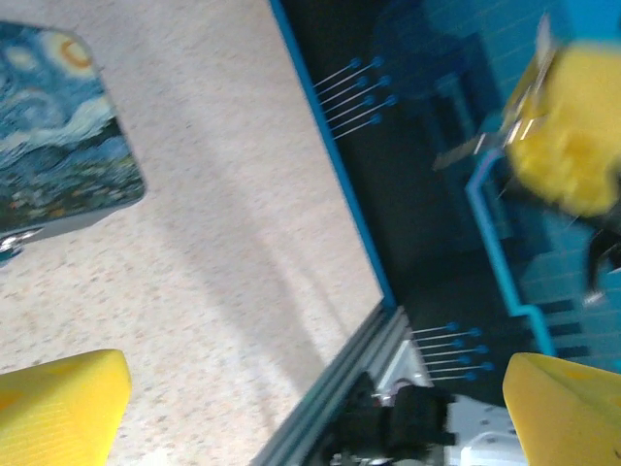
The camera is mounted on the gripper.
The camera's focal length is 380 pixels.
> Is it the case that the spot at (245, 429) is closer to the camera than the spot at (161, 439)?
no
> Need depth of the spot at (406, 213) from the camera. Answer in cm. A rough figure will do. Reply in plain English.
The camera is 73 centimetres from the spot at (406, 213).
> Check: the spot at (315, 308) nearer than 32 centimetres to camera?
no
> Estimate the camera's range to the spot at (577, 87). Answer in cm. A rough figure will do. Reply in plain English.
It's about 11 centimetres away.
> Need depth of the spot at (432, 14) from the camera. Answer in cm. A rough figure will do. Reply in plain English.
Maybe 62 centimetres.
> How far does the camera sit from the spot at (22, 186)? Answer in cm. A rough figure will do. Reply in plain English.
The camera is 22 centimetres from the spot at (22, 186).
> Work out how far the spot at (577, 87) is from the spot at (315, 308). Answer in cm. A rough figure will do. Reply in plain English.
Around 46 centimetres.
